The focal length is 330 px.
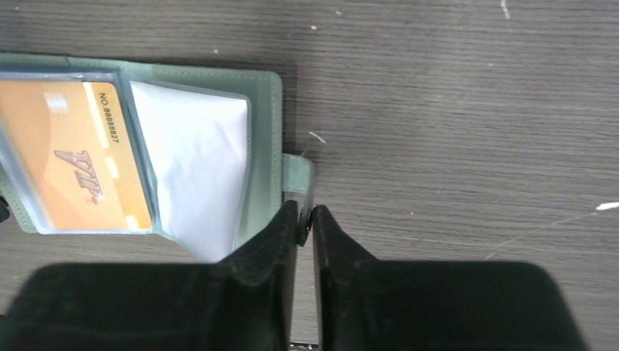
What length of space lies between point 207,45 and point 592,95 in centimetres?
17.5

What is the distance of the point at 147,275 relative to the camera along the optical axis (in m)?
0.034

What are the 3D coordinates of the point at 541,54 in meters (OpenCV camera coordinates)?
(0.100, -0.052, 0.139)

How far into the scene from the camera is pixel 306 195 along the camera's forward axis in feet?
0.583

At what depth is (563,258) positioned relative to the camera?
0.196 meters

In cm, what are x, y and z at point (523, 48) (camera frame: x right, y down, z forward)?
(9.2, -5.4, 13.9)

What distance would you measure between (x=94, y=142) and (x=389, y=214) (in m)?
0.157

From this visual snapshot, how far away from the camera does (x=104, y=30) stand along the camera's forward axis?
5.72 inches

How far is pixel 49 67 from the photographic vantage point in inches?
5.94

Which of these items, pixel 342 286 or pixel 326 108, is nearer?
pixel 342 286

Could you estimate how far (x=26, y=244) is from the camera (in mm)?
219

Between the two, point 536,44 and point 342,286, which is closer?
point 342,286

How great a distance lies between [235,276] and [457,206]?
169 mm

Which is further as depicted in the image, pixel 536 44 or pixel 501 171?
pixel 501 171

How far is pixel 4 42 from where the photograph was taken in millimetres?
151

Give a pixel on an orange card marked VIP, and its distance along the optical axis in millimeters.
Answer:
[71, 158], 162 millimeters

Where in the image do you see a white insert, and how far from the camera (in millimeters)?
(200, 166), 156 millimeters

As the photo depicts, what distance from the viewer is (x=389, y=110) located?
0.512 ft

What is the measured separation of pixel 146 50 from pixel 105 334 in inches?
5.88
